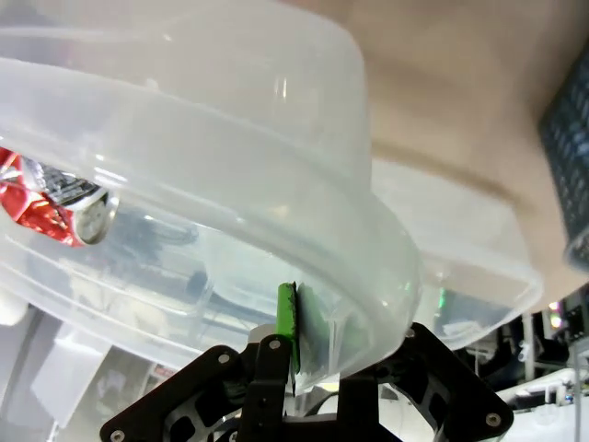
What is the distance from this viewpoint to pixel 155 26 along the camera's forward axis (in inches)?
9.23

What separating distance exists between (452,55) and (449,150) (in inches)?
3.64

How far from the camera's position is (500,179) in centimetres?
28.5

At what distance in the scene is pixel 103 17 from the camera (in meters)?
0.225

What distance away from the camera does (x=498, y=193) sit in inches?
11.86

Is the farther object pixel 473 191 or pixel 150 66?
pixel 473 191

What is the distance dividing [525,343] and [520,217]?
4.784 ft

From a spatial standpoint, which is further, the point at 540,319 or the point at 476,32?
the point at 540,319

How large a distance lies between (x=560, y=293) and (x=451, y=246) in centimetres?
35.1

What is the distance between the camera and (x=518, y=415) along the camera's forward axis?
117.5 centimetres

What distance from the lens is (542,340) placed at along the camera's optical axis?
1.555 meters

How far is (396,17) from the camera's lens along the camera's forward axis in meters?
0.201

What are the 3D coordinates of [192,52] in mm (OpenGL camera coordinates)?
(-89, 146, -245)

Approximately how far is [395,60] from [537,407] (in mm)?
1680

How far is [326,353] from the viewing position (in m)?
0.113

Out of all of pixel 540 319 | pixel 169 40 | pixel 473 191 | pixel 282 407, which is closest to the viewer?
pixel 282 407

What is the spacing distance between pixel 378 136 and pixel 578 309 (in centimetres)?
147.0

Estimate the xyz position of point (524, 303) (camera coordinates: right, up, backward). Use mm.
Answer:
(224, -76, -274)

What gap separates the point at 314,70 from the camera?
24.8 cm

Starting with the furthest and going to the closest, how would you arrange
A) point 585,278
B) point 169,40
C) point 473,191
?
point 585,278 > point 473,191 > point 169,40

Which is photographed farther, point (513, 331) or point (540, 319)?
point (513, 331)

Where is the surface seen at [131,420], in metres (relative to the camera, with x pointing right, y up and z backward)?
(-0.048, -0.056, -0.076)

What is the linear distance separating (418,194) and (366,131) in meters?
0.079
